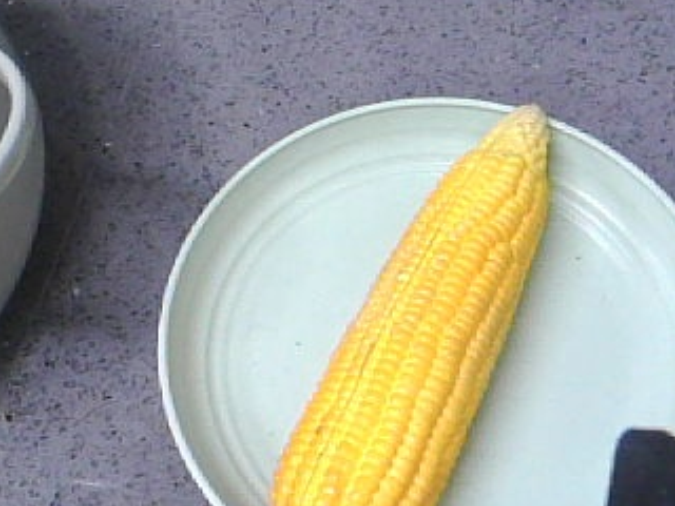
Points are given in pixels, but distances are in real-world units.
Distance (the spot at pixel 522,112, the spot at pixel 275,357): 13.1 cm
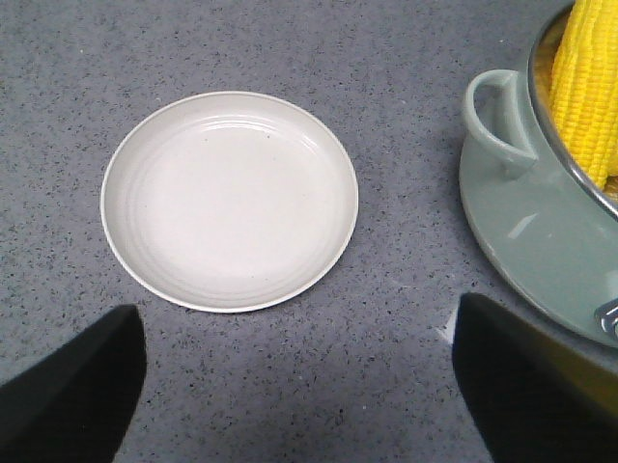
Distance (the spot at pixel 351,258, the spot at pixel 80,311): 20.4 cm
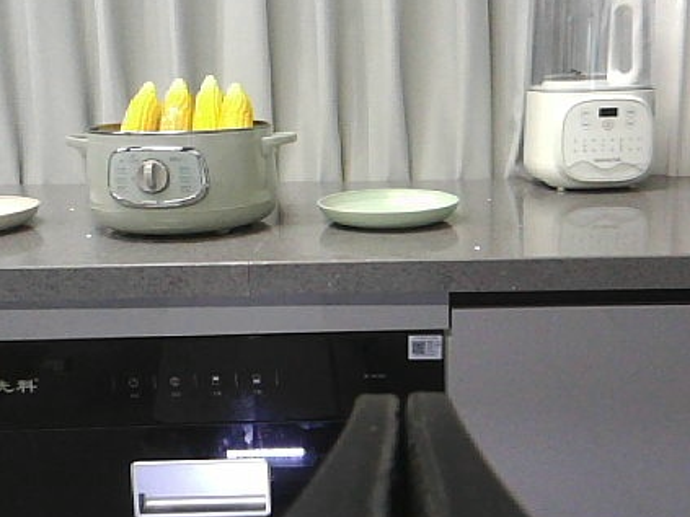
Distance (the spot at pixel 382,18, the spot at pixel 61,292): 79.1 cm
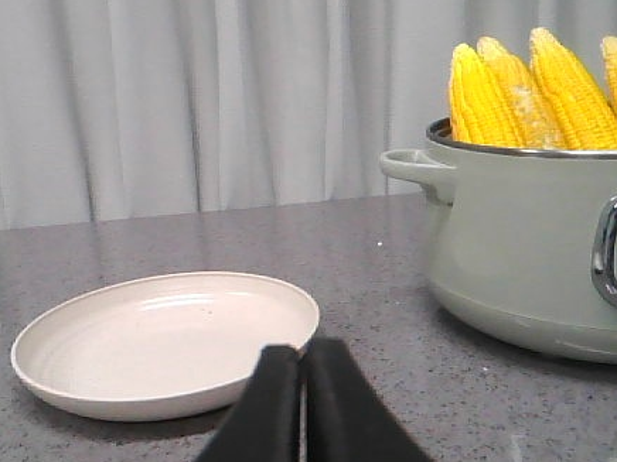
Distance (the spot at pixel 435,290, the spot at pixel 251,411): 40.2 cm
